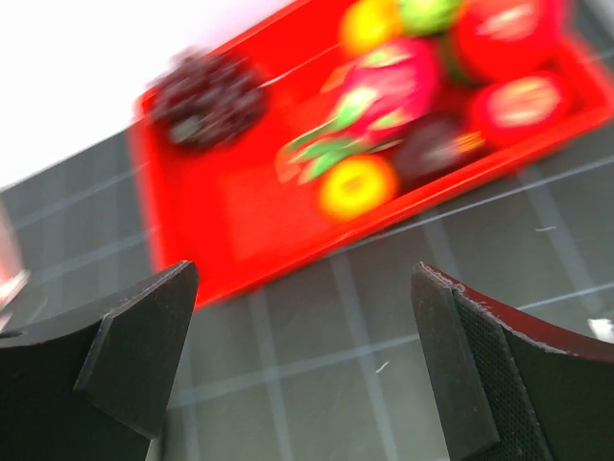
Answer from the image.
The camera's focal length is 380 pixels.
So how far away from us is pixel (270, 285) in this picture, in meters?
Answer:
0.431 meters
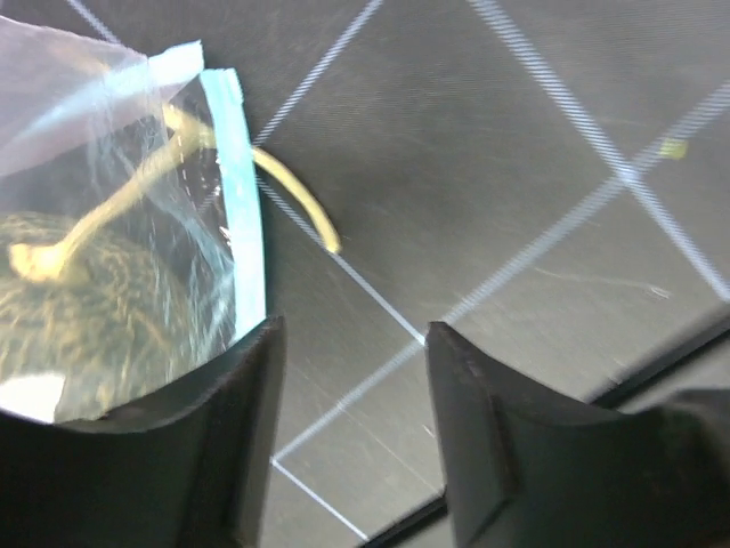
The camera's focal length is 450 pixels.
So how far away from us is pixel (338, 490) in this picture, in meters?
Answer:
0.239 meters
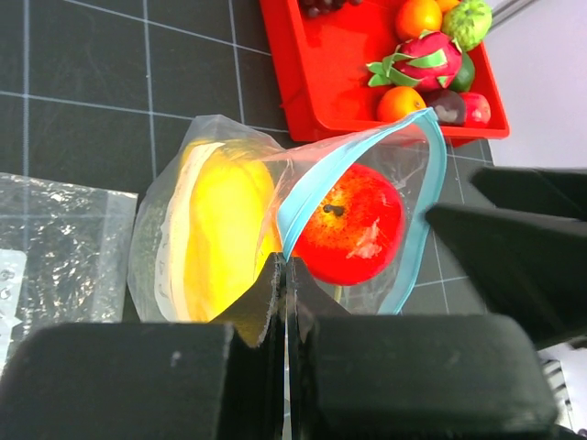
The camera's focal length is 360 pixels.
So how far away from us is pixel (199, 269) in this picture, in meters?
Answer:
0.213 meters
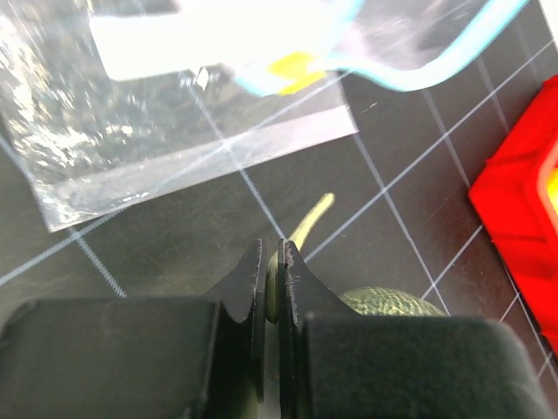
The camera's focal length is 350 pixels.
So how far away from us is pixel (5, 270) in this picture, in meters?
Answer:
0.178 meters
